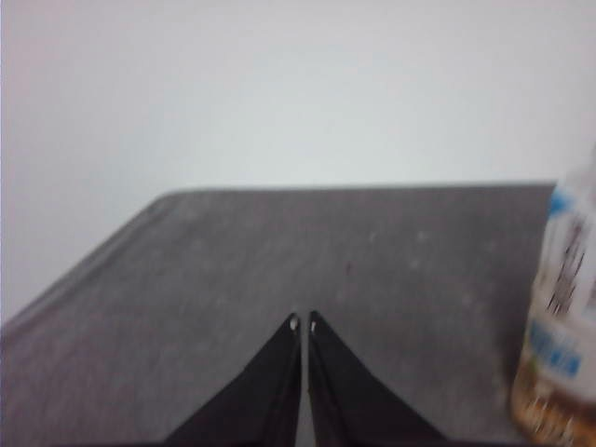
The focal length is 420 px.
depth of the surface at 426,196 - 67.6 cm
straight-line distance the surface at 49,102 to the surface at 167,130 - 20.3 cm
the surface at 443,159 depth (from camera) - 68.6 cm
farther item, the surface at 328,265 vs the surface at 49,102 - the surface at 49,102
